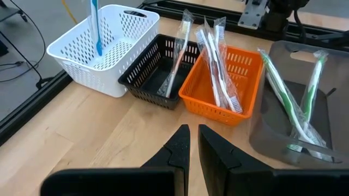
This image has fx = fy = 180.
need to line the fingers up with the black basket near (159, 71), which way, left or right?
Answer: I'd say left.
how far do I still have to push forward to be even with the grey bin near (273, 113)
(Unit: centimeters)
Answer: Estimated 19.0 centimetres.
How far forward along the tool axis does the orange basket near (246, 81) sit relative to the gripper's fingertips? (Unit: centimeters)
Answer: 25.2 centimetres ahead.
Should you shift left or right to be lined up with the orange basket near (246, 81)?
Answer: Right, that's it.
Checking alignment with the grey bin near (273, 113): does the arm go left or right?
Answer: right
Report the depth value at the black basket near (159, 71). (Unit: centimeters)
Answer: Close to 38.7 centimetres.
